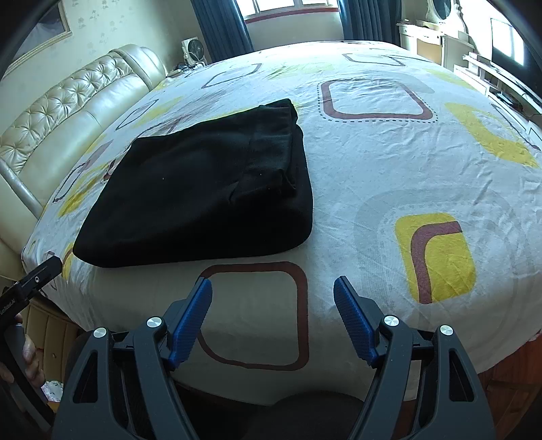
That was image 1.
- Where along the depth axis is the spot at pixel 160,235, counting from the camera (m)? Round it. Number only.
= 0.16
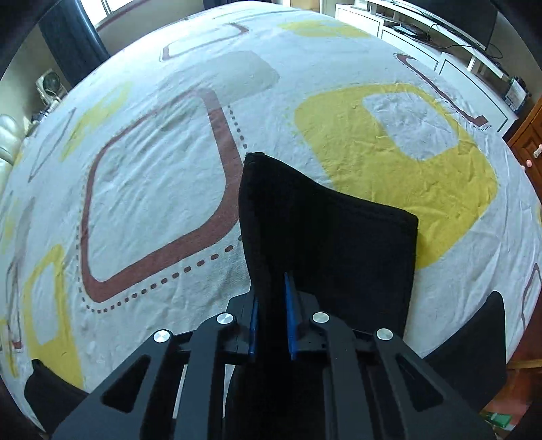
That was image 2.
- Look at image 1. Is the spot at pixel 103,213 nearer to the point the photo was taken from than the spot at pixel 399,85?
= Yes.
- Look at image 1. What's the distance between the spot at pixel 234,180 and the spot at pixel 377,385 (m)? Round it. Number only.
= 0.16
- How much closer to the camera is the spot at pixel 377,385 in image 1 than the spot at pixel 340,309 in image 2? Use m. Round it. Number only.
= 0.07
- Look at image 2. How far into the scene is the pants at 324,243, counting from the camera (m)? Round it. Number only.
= 0.13
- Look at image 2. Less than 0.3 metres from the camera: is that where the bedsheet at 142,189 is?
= Yes.
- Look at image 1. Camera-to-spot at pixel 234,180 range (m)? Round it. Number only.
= 0.16
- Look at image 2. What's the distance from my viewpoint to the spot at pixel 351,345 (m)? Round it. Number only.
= 0.06
